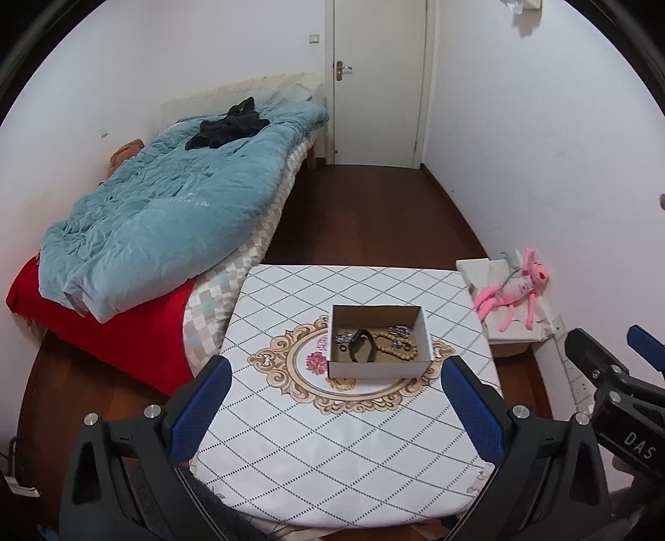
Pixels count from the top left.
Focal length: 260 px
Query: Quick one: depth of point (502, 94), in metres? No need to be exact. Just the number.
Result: 0.81
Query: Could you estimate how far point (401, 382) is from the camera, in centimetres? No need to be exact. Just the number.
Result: 43
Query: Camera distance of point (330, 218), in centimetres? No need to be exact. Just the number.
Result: 161
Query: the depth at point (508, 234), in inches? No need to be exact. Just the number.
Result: 40
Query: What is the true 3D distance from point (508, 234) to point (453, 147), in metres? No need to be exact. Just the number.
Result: 0.91
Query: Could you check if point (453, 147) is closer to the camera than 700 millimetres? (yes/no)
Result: no
